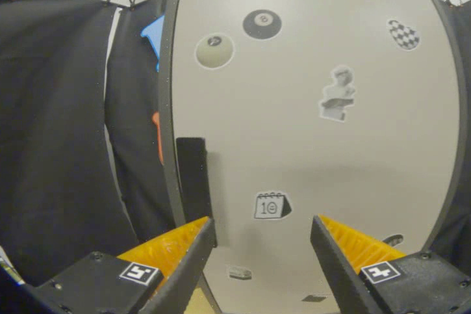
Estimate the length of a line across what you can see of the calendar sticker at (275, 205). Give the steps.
Actual size ≈ 4.0 cm
Endpoints: (255, 205), (290, 205)
Size in the image = 290 - 255 = 35 px
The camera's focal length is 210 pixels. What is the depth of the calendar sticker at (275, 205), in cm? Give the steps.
Depth = focal length · actual size / size in the image = 210 · 4.0 / 35 = 24.0 cm
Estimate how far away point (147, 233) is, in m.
1.056
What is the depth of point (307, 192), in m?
0.230
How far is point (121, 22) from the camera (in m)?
0.925
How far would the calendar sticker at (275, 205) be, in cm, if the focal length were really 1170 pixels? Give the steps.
Depth = focal length · actual size / size in the image = 1170 · 4.0 / 35 = 133.7 cm
